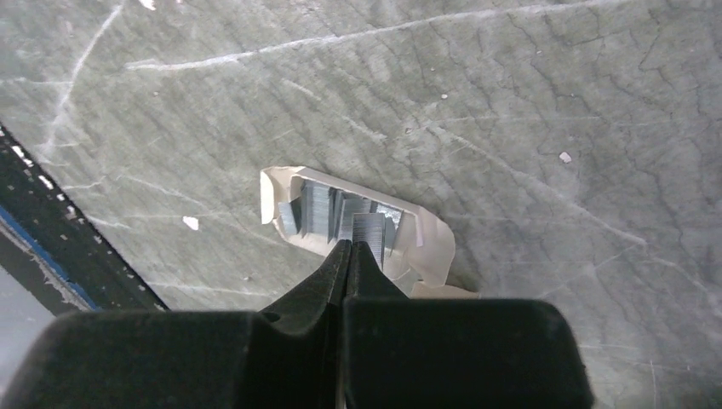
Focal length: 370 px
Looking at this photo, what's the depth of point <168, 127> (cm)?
17.4 cm from the camera.
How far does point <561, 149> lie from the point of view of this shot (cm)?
About 13.0 cm from the camera.
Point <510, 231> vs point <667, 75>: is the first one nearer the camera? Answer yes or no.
No
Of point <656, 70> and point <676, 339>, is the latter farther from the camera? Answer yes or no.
Yes
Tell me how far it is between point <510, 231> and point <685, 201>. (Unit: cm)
Just about 5.9 cm.
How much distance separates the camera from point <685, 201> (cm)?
Point <685, 201> sits about 12.7 cm away.
